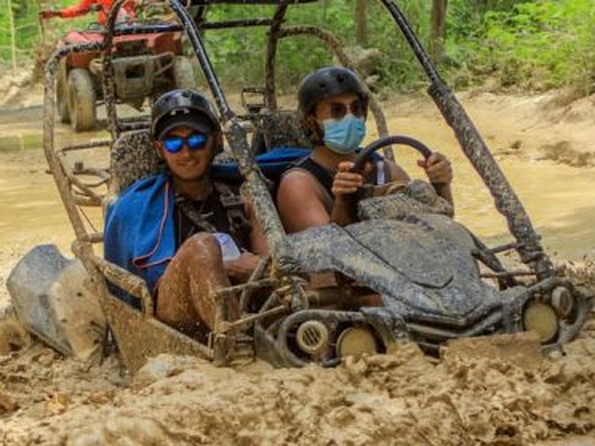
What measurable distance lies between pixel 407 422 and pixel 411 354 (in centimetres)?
34

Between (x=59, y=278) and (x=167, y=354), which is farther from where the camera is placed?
(x=59, y=278)

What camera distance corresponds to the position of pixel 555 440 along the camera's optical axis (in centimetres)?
439

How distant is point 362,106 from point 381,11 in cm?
1369

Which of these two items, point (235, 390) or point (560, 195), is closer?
point (235, 390)

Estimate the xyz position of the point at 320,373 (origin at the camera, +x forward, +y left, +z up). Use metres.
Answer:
(4.56, -0.07, -0.48)

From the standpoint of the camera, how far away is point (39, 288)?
20.6 ft

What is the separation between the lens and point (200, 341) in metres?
5.32

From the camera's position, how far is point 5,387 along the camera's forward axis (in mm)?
5679

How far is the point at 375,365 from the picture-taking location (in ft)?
14.9

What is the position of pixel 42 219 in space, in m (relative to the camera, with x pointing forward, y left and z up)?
(10.46, 1.86, 0.02)

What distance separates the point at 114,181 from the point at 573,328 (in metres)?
2.00

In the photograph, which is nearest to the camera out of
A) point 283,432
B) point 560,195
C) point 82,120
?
point 283,432

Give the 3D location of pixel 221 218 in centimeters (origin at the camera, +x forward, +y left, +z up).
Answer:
(568, 30, 2)

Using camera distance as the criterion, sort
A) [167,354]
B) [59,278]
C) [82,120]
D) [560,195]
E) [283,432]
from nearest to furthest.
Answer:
[283,432] → [167,354] → [59,278] → [560,195] → [82,120]

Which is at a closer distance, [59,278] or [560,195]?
[59,278]

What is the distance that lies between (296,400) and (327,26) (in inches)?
593

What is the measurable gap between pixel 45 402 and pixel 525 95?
1008cm

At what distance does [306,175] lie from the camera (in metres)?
5.41

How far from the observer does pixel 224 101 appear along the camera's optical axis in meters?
5.14

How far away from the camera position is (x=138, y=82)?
13.2 m

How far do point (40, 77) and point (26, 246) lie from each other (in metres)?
16.8

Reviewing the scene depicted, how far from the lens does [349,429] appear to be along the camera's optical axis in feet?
14.0
